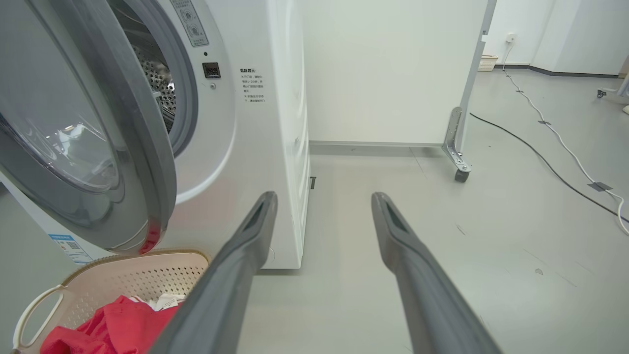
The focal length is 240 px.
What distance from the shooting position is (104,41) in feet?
0.53

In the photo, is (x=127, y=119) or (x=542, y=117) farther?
(x=542, y=117)

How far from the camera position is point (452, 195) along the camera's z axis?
81.4 centimetres

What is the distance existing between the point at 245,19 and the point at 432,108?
31.62 inches

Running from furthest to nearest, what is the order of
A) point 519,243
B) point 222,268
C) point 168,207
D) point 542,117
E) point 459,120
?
point 542,117, point 459,120, point 519,243, point 168,207, point 222,268

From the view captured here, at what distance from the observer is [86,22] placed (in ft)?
0.51

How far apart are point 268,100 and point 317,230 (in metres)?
0.45

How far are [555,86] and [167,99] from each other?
8.932ft

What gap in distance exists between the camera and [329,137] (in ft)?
3.29

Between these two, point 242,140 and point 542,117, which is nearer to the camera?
point 242,140

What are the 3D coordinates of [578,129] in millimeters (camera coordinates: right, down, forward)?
(1423, -247, 1233)

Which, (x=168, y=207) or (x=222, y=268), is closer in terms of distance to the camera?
(x=222, y=268)

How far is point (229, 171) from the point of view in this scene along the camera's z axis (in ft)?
1.31

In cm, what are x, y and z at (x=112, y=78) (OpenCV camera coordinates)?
(-14.5, -7.0, 17.1)

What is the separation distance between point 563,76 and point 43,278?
3.60 m

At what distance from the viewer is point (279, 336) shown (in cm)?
46.2

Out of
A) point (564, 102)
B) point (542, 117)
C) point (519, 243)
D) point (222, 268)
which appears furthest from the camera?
point (564, 102)

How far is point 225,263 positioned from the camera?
0.07m

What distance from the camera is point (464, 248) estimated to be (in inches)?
24.77

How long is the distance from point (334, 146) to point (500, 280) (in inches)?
30.47

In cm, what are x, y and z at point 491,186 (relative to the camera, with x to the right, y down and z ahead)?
(63.2, 4.1, 85.0)

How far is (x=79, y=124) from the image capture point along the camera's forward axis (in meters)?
0.41

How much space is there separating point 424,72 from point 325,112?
0.37 m
